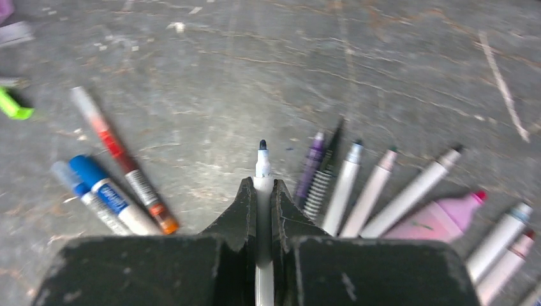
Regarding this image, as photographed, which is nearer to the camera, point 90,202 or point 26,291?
point 90,202

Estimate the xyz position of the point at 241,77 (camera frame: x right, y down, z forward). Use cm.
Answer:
(-2.0, -5.5, 19.9)

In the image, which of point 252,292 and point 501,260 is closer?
point 252,292

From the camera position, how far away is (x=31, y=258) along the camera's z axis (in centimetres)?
26.1

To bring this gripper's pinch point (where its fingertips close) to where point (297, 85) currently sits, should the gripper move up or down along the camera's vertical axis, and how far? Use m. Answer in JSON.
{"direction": "up", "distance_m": 0.064}

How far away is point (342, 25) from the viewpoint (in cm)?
18.1

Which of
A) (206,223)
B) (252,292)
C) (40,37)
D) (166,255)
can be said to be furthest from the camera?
(40,37)

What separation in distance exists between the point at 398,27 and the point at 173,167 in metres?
0.187

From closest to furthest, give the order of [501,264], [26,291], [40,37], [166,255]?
[166,255] → [501,264] → [40,37] → [26,291]

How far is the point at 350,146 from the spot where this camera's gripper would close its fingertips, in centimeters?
7.0

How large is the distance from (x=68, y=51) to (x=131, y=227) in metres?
0.160

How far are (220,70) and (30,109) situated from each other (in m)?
0.186

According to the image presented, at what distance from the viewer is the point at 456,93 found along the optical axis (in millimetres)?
168

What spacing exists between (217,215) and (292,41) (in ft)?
0.452

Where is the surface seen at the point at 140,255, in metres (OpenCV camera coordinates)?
(-0.016, 0.012, 0.033)

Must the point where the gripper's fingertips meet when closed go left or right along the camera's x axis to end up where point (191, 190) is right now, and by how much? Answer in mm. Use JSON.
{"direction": "left", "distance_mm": 59}

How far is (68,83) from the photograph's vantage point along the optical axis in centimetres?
23.7

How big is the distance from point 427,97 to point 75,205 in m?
0.293

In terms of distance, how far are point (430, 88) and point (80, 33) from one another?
27.4cm

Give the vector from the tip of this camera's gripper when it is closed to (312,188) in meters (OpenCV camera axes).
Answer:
(0.031, 0.007, 0.042)

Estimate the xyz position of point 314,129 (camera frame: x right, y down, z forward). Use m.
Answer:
(0.031, -0.017, 0.189)

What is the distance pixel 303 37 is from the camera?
18.7cm

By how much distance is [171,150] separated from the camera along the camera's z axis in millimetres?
217

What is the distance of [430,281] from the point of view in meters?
0.031

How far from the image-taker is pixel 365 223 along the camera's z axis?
7.27 inches

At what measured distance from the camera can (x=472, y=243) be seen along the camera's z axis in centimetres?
17.1

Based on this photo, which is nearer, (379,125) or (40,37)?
(379,125)
